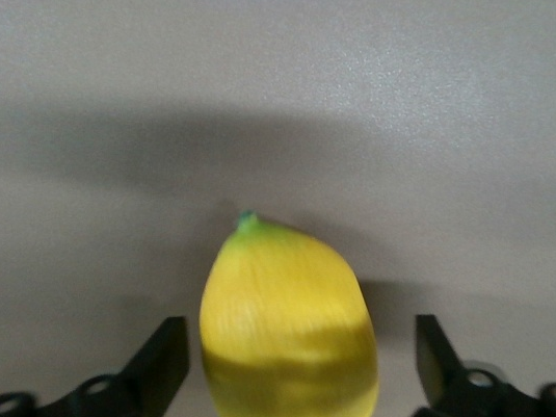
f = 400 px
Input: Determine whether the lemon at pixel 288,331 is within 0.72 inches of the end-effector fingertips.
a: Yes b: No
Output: b: No
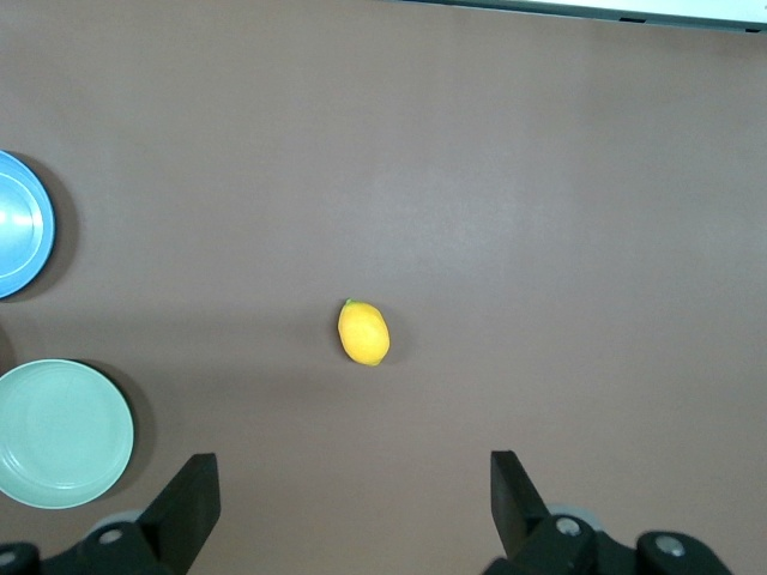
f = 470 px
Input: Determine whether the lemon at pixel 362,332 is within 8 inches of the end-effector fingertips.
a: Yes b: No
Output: b: No
